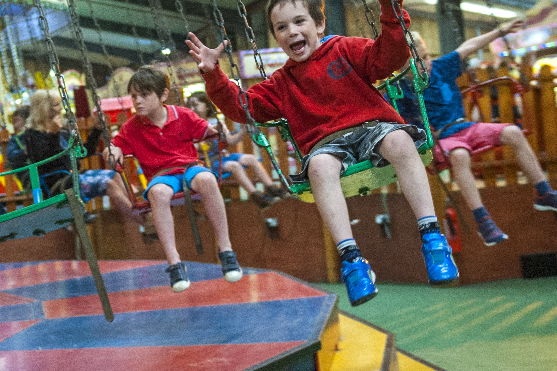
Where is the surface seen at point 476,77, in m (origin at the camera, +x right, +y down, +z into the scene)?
(1.52, -0.83, 5.30)

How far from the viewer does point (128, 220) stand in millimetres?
6084

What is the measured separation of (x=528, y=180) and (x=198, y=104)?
8.59 feet

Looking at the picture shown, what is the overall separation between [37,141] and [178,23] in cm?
1810

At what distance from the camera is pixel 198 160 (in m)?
3.60

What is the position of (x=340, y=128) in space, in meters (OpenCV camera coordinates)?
(0.20, -0.19, 2.27)

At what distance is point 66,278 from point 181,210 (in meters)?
1.66

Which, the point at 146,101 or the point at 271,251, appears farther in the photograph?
the point at 271,251

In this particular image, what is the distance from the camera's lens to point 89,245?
2.47 m

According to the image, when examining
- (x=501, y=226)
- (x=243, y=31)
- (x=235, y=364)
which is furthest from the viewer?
(x=243, y=31)

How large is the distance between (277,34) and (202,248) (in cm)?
142

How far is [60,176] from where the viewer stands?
4.33 m

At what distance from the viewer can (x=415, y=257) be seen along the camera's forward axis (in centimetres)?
532

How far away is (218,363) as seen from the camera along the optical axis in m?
2.17

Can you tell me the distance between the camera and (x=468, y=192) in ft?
12.0

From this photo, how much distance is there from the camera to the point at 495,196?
17.1 feet

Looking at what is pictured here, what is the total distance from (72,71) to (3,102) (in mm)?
2547

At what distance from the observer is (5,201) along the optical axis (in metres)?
6.23

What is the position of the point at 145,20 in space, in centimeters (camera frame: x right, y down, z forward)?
(-413, -513, 2095)

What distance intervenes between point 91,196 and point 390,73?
2.73 meters

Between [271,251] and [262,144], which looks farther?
[271,251]

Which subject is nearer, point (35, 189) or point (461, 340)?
point (35, 189)

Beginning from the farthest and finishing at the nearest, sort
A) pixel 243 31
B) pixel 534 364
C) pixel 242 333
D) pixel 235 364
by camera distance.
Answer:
pixel 243 31
pixel 534 364
pixel 242 333
pixel 235 364
